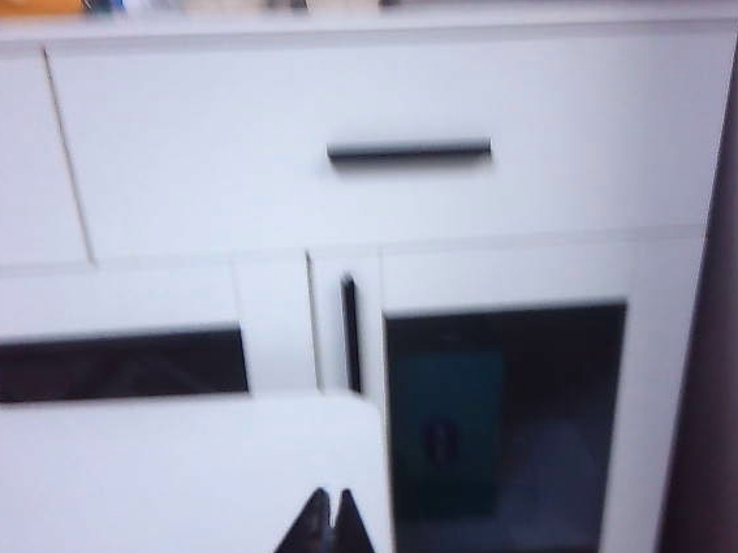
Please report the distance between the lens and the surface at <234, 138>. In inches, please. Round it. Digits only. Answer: 21
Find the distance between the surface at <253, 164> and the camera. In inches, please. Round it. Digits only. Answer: 21
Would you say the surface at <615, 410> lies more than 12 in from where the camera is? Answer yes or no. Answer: yes
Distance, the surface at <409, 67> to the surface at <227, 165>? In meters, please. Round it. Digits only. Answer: 0.19
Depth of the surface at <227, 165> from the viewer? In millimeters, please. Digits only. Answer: 540
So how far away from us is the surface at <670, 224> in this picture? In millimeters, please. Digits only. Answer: 585
